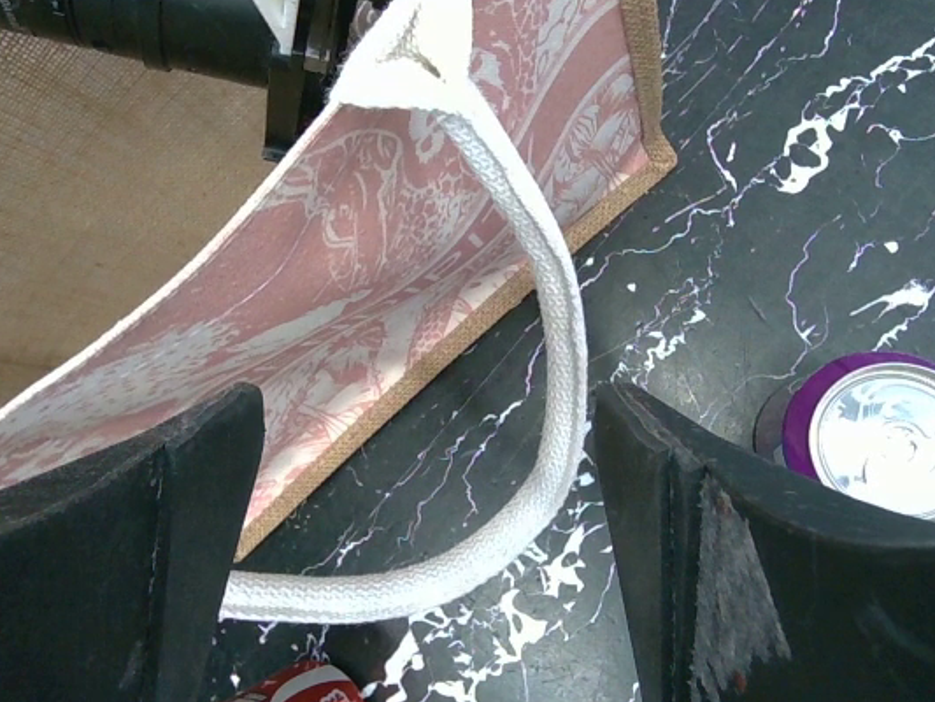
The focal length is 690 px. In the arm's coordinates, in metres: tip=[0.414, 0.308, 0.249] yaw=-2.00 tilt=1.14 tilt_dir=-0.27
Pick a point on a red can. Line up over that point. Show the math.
Red can: pixel (311, 697)
Going straight down, the gripper lands at: (576, 444)
Gap right in the picture ≈ -0.128 m
Gap up in the picture ≈ -0.122 m
Picture right, in the arm's axes = (cos(yaw), sin(yaw)) = (cos(-2.00), sin(-2.00)) = (-0.416, -0.909)
Picture up, in the arm's axes = (-sin(yaw), cos(yaw)) = (0.909, -0.416)
Move = gap right × picture right + gap up × picture up = -0.128 × (-0.416, -0.909) + (-0.122) × (0.909, -0.416) = (-0.058, 0.167) m
New position = tip + move = (0.414, 0.308) + (-0.058, 0.167) = (0.356, 0.475) m
Length of the move = √((-0.058)² + 0.167²) = 0.177 m
Lined up before moving (within 0.02 m)? 0.177 ≥ 0.02, so no
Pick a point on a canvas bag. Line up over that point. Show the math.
Canvas bag: pixel (416, 179)
Going straight down, the gripper lands at: (576, 444)
Gap right in the picture ≈ -0.014 m
Gap up in the picture ≈ 0.064 m
Picture right, in the arm's axes = (cos(yaw), sin(yaw)) = (cos(-2.00), sin(-2.00)) = (-0.416, -0.909)
Picture up, in the arm's axes = (-sin(yaw), cos(yaw)) = (0.909, -0.416)
Move = gap right × picture right + gap up × picture up = -0.014 × (-0.416, -0.909) + 0.064 × (0.909, -0.416) = (0.064, -0.014) m
New position = tip + move = (0.414, 0.308) + (0.064, -0.014) = (0.478, 0.294) m
Length of the move = √(0.064² + (-0.014)²) = 0.066 m
Lined up before moving (within 0.02 m)? 0.066 ≥ 0.02, so no
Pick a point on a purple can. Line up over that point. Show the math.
Purple can: pixel (883, 425)
Going straight down, the gripper lands at: (576, 444)
Gap right in the picture ≈ 0.117 m
Gap up in the picture ≈ -0.001 m
Picture right, in the arm's axes = (cos(yaw), sin(yaw)) = (cos(-2.00), sin(-2.00)) = (-0.416, -0.909)
Picture up, in the arm's axes = (-sin(yaw), cos(yaw)) = (0.909, -0.416)
Move = gap right × picture right + gap up × picture up = 0.117 × (-0.416, -0.909) + (-0.001) × (0.909, -0.416) = (-0.050, -0.106) m
New position = tip + move = (0.414, 0.308) + (-0.050, -0.106) = (0.364, 0.202) m
Length of the move = √((-0.050)² + (-0.106)²) = 0.117 m
Lined up before moving (within 0.02 m)? 0.117 ≥ 0.02, so no
